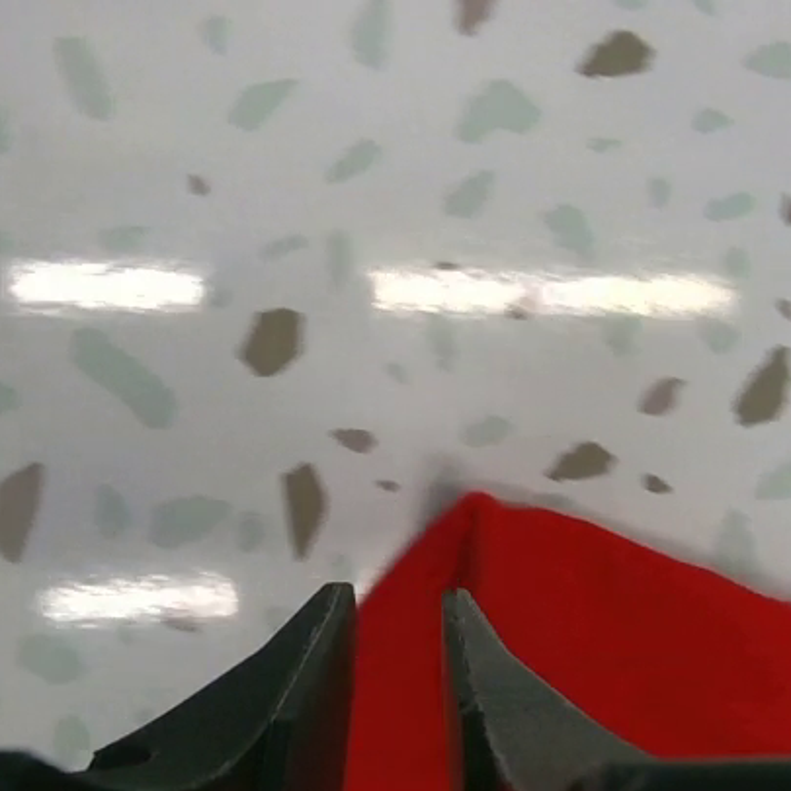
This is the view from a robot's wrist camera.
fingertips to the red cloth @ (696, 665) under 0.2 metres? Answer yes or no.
Yes.

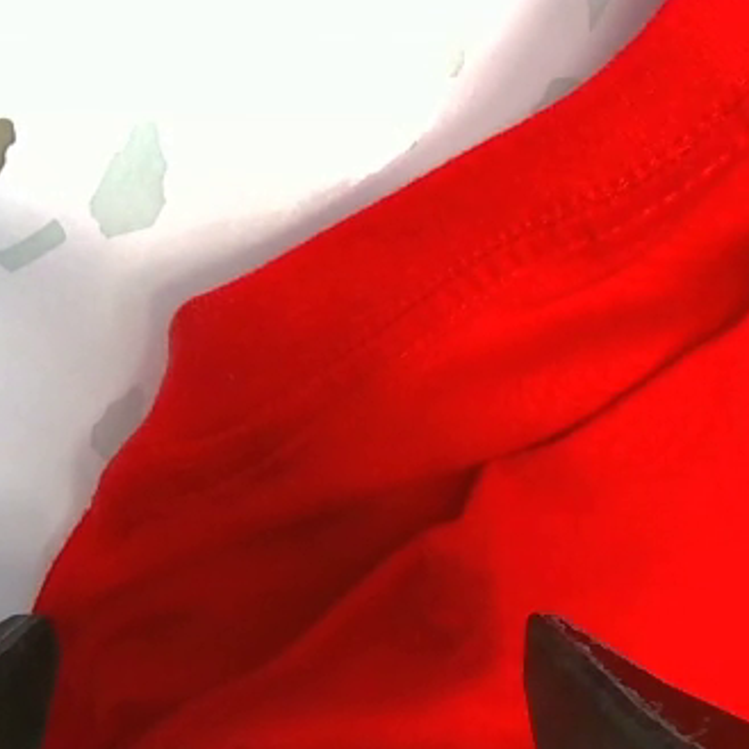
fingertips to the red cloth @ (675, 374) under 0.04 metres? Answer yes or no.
No.

